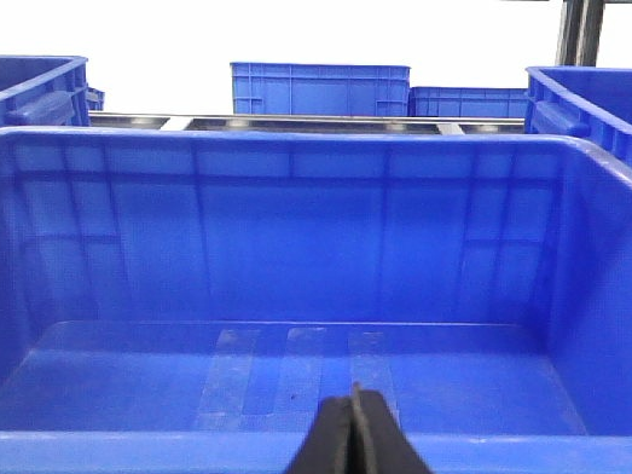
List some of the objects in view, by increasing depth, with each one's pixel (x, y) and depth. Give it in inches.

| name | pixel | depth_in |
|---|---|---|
| blue plastic bin | [257, 87] | 46.7 |
| blue plastic bin | [441, 102] | 53.9 |

